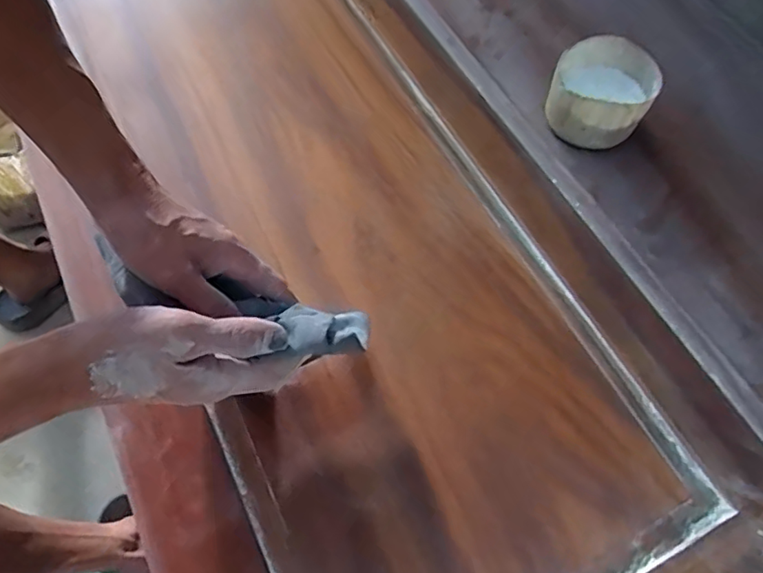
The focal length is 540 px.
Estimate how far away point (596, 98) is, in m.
0.531
